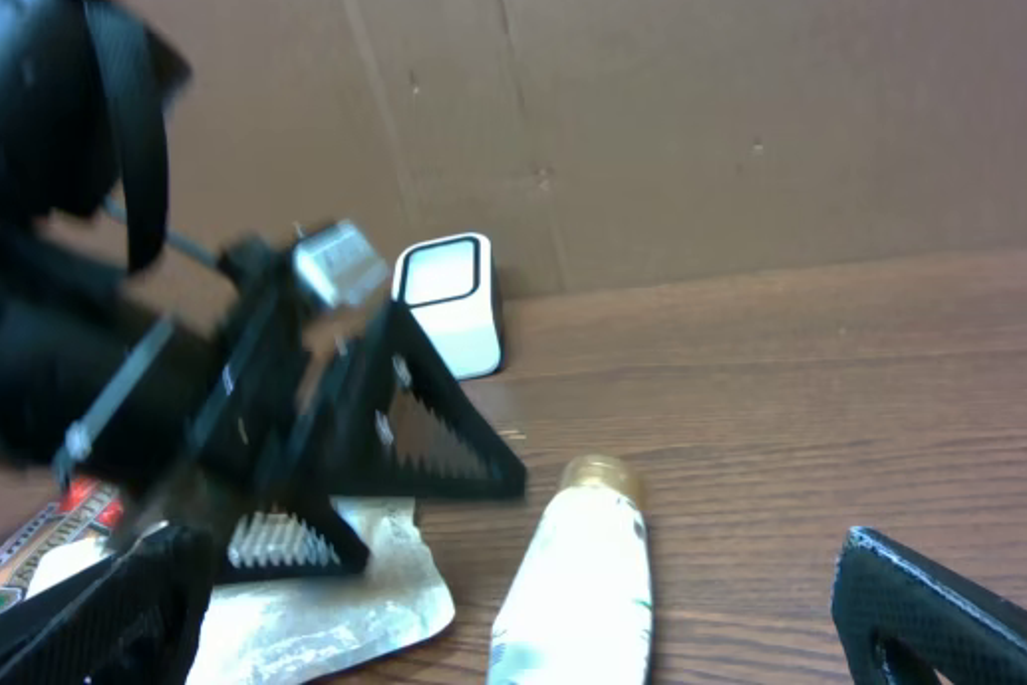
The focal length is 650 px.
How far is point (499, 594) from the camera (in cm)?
33.0
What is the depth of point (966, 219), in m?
0.537
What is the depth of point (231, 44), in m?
0.636
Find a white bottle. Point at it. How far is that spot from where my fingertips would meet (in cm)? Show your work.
Where the fingertips would meet: at (517, 561), depth ≈ 9.5 cm
White bottle: at (575, 616), depth ≈ 24.5 cm
Ahead = object depth − fingertip depth = 24.5 − 9.5 = 15.0 cm
Right of the fingertips ≈ 2.2 cm
Down from the fingertips ≈ 7.6 cm
Distance = √(ahead² + right² + down²) = √(15.0² + 2.2² + 7.6²) = 17.0 cm
